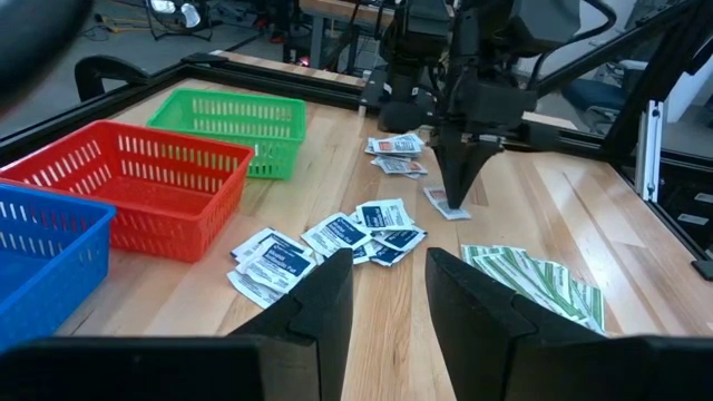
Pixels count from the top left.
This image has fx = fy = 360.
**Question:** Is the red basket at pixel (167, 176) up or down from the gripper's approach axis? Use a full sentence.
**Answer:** In the gripper's own frame, pointing straight at the red basket at pixel (167, 176) requires the gripper to move down.

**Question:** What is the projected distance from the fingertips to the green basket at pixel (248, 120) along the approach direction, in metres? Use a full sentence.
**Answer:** The approach depth from the fingertips to the green basket at pixel (248, 120) is about 0.366 m.

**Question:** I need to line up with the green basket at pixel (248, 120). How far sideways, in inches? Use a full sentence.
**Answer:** I need to move sideways to line up with the green basket at pixel (248, 120), and the move is 5.9 in to the left.

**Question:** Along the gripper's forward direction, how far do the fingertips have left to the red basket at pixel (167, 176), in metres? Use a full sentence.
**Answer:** The axial distance from the jaws to the red basket at pixel (167, 176) is 0.245 m.

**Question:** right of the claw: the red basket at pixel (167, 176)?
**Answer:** no

